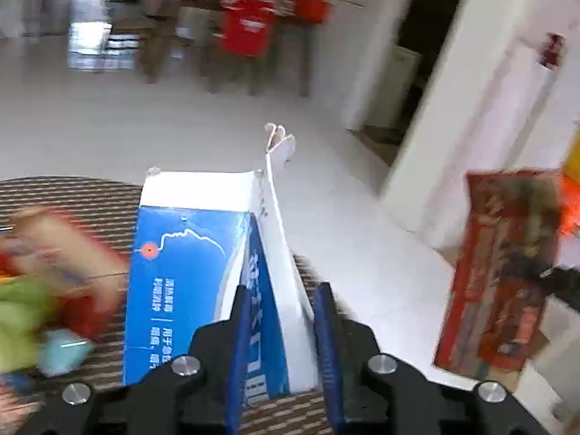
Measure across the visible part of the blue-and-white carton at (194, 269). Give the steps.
Real size ≈ 6.1 cm
Opposite edges: (129, 276), (293, 260)
Size in pixels = √((293 − 129)² + (276 − 260)²) = 165 px
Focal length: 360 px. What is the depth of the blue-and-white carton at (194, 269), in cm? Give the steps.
Depth = focal length × real size ÷ size in pixels = 360 × 6.1 ÷ 165 = 13.3 cm
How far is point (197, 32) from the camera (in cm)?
389.4
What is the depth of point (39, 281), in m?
0.199
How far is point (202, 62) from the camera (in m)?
3.497
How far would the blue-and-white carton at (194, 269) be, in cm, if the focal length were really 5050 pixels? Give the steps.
Depth = focal length × real size ÷ size in pixels = 5050 × 6.1 ÷ 165 = 186.7 cm
